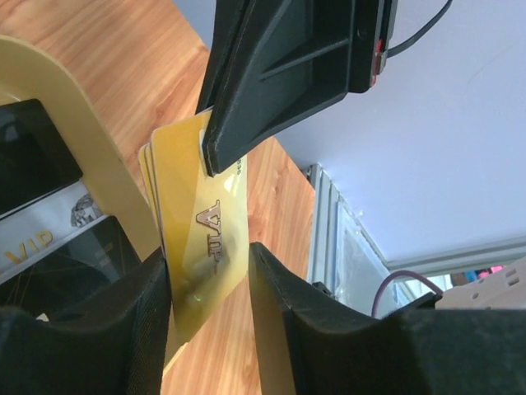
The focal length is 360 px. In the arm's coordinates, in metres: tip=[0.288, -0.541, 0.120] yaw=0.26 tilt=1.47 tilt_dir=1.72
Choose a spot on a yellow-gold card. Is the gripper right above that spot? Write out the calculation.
Yellow-gold card: pixel (201, 201)
Spot straight below the gripper: (214, 245)
Gap right in the picture ≈ -0.024 m
Gap up in the picture ≈ 0.003 m
Picture right, in the arm's axes = (cos(yaw), sin(yaw)) = (cos(0.26), sin(0.26)) = (0.966, 0.257)
Picture up, in the arm's axes = (-sin(yaw), cos(yaw)) = (-0.257, 0.966)
Move = gap right * picture right + gap up * picture up = -0.024 * (0.966, 0.257) + 0.003 * (-0.257, 0.966) = (-0.024, -0.003) m
New position = tip + move = (0.288, -0.541) + (-0.024, -0.003) = (0.264, -0.544) m
Length of the move = sqrt((-0.024)^2 + (-0.003)^2) = 0.024 m
Lined up (within 0.02 m)? 0.024 >= 0.02, so no
